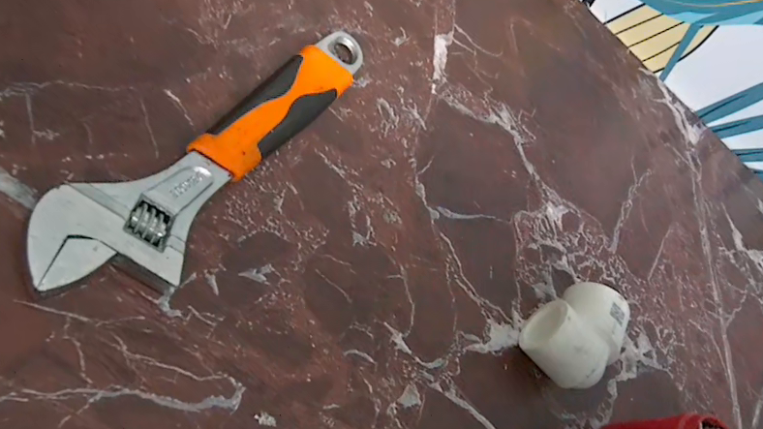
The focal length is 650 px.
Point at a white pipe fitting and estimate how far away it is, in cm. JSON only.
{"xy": [575, 334], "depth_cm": 34.2}
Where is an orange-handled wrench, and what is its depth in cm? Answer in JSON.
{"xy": [178, 184], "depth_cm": 26.2}
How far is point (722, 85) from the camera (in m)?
0.605
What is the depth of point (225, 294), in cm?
26.9
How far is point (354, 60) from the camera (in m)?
0.346
